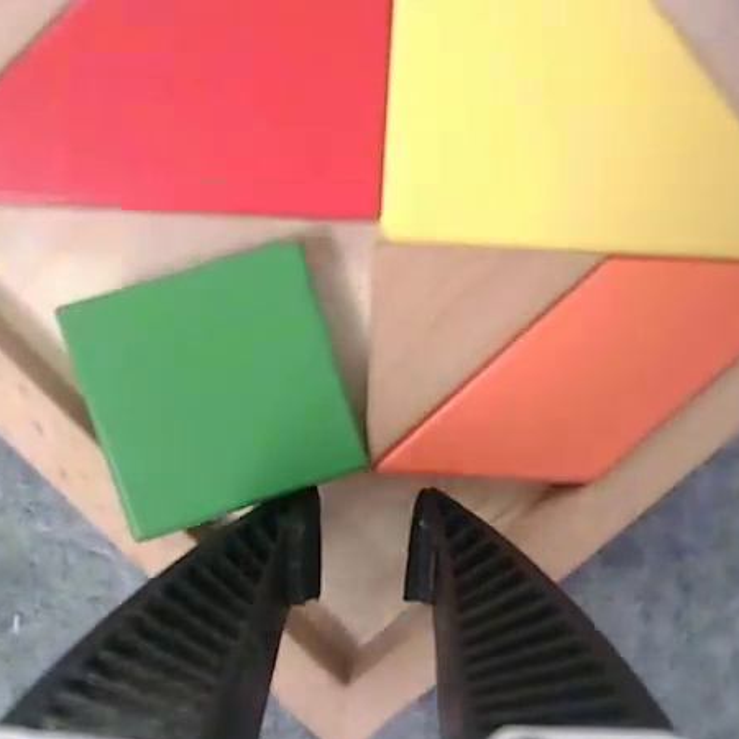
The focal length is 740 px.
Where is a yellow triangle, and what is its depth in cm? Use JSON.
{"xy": [572, 132], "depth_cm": 11.8}
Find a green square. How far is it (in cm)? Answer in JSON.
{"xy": [212, 386], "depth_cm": 11.9}
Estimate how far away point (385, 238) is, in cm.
12.1
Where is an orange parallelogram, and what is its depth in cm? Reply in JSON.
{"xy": [606, 370], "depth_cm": 12.4}
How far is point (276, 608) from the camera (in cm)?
10.8
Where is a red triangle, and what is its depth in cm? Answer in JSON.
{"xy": [188, 97], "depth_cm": 11.6}
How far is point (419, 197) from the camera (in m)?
0.12
